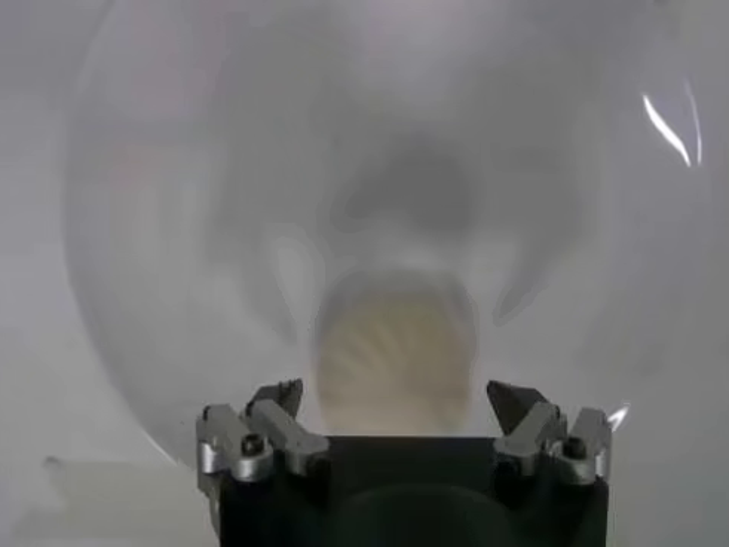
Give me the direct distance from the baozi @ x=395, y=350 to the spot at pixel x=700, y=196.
~198 mm.
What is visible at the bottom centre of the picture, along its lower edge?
It is a black robotic gripper with metallic jaws on either side.
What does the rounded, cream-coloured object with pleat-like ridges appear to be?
A bun resembling a baozi
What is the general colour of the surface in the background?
Pale grey or white
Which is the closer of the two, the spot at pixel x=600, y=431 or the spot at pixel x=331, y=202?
The spot at pixel x=600, y=431.
